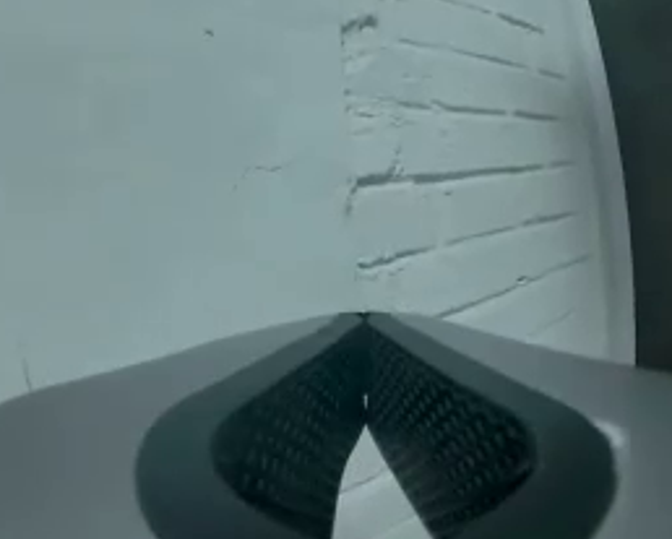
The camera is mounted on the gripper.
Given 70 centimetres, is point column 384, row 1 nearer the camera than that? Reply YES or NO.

YES.

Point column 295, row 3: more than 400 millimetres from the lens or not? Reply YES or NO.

NO.

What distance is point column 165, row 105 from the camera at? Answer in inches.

The depth is 8.6 inches.

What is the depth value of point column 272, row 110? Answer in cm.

It's roughly 25.3 centimetres from the lens.

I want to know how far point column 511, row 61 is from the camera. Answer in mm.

About 385 millimetres.

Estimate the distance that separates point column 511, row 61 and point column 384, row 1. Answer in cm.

roughly 19.4 centimetres

